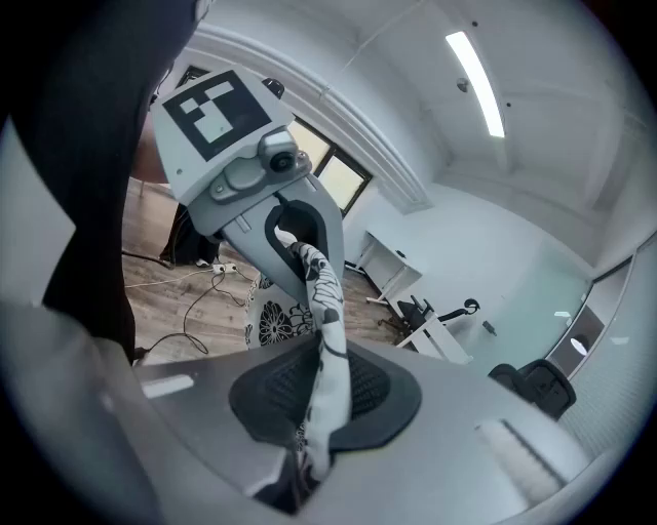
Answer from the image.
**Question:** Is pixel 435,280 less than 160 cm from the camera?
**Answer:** No.

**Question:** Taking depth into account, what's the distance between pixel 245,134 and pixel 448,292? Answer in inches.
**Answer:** They're about 105.5 in apart.

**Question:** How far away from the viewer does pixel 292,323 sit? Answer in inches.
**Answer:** Depth: 6.1 in.

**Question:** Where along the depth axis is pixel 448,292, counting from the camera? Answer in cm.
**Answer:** 199.0 cm.

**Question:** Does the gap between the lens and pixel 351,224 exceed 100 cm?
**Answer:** Yes.

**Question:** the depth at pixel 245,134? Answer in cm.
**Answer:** 8.3 cm.

